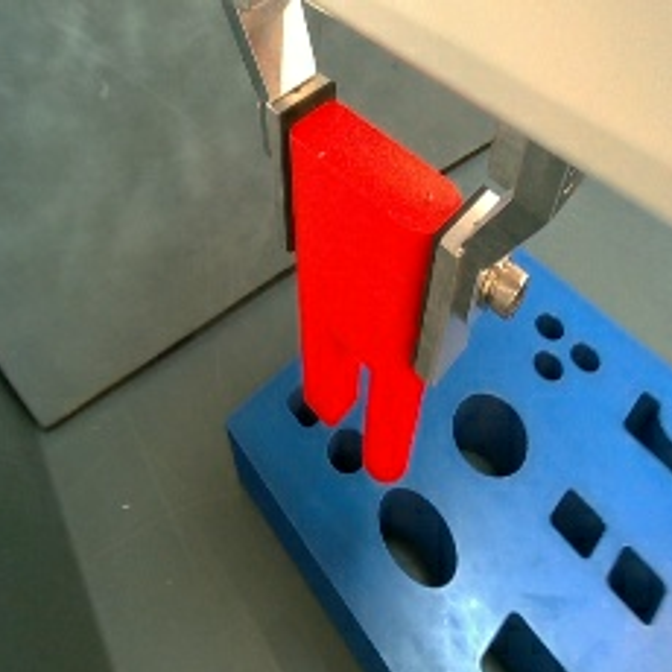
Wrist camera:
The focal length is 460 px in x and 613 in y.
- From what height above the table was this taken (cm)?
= 27.2
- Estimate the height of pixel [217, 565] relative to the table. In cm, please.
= 0.0
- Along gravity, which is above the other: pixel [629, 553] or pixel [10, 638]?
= pixel [10, 638]
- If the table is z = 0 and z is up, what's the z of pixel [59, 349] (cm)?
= 3.0
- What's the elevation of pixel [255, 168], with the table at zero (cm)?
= 5.8
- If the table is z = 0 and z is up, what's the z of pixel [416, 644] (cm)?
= 4.9
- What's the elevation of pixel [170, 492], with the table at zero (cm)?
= 0.0
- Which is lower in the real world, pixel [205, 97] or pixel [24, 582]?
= pixel [24, 582]
